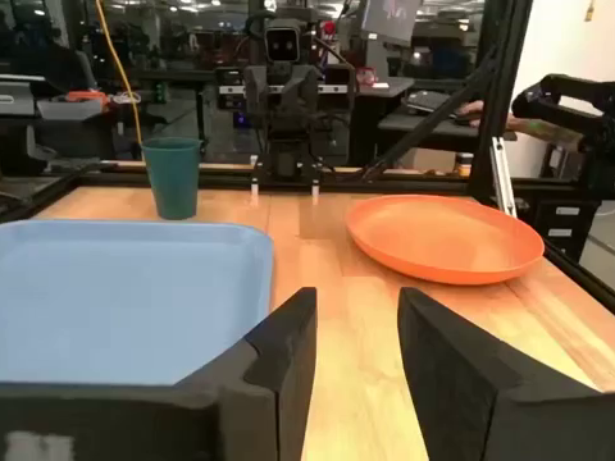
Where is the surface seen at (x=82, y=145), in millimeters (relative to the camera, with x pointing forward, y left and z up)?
(1973, 1057, 401)

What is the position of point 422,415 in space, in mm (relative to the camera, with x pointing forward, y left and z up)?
(88, -25, -40)

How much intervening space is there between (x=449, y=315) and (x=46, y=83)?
81.14 inches

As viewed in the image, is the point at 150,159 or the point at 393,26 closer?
the point at 150,159

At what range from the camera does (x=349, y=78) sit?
22.41 inches

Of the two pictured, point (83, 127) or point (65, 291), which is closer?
point (65, 291)

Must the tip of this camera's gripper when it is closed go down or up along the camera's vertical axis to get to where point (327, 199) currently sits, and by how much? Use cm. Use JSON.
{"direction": "up", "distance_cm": 7.6}

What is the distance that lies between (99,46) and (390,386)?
3.67 metres

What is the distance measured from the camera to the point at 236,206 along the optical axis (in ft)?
2.24

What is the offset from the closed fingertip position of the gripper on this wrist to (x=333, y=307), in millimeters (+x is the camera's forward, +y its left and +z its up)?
(317, -14, -60)

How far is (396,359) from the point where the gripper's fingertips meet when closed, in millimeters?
273

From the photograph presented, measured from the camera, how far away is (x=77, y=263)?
47.5cm

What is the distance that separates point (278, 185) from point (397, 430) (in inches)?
21.23

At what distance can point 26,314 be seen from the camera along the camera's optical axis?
14.87 inches

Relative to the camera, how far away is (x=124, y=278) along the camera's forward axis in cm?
45.2

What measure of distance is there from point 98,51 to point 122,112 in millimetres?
1430

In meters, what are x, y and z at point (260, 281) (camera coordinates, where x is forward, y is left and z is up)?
(0.424, 0.047, -0.052)

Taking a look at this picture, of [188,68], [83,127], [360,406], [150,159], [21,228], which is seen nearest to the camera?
[360,406]

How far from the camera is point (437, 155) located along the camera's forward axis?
1.11 m

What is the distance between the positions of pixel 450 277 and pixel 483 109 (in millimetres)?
430

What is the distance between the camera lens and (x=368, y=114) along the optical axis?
1.19 m

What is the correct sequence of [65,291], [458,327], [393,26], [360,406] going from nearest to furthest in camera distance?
[458,327]
[360,406]
[65,291]
[393,26]

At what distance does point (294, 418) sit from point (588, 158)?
0.90m

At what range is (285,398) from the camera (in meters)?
0.06

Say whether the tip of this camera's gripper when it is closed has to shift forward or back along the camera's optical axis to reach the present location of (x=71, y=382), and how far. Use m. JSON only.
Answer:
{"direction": "forward", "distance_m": 0.201}

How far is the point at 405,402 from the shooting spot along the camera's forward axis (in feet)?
1.03

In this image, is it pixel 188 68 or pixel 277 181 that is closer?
pixel 277 181
